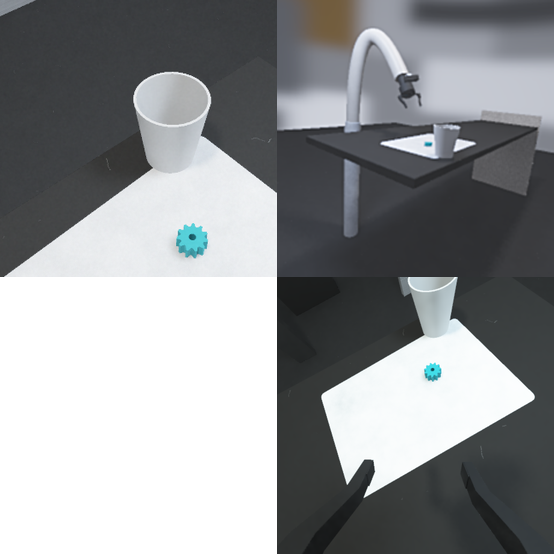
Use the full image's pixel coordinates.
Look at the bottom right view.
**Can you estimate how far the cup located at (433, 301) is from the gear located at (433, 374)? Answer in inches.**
~4.9 inches

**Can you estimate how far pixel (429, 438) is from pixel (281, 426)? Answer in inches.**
~14.0 inches

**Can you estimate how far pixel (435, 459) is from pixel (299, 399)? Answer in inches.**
~14.3 inches

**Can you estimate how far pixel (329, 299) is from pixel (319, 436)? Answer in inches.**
~90.9 inches

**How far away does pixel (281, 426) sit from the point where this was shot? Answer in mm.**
~337 millimeters

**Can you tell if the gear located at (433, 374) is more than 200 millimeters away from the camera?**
yes

